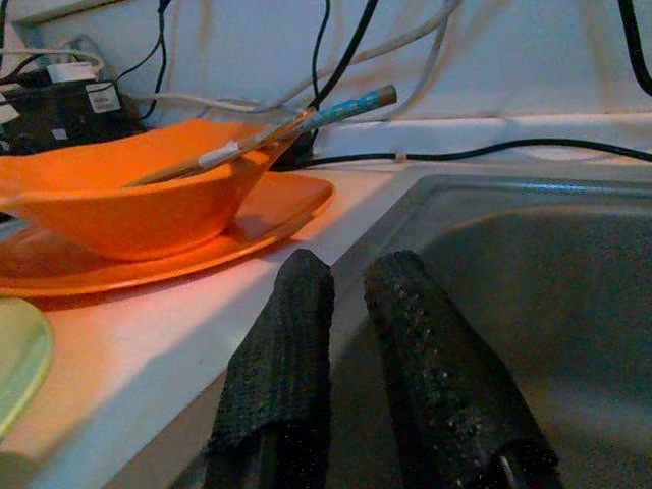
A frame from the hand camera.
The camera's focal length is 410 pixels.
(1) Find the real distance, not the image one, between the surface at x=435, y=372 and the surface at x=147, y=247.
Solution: 21.1 cm
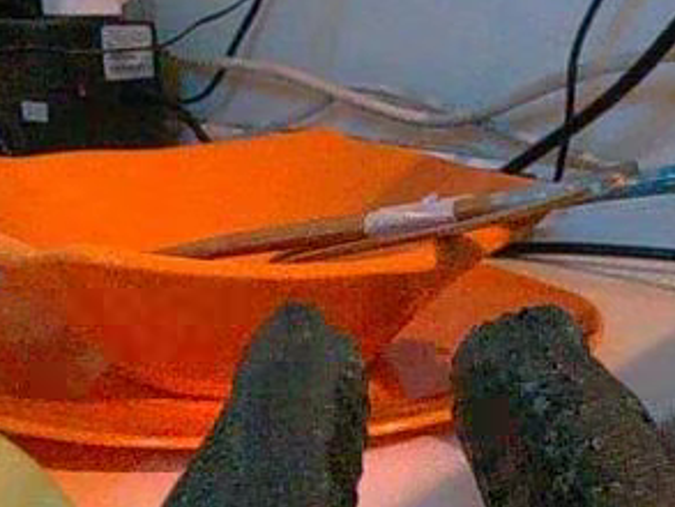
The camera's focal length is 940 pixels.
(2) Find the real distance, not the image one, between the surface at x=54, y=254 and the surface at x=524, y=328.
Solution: 14.9 cm
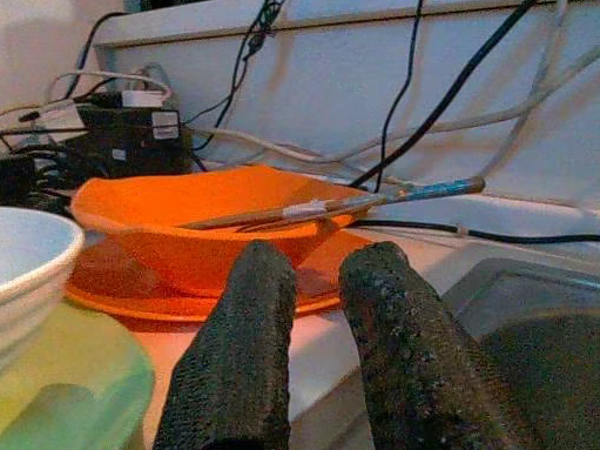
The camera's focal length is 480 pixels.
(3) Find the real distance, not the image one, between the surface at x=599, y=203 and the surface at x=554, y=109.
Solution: 8.4 cm
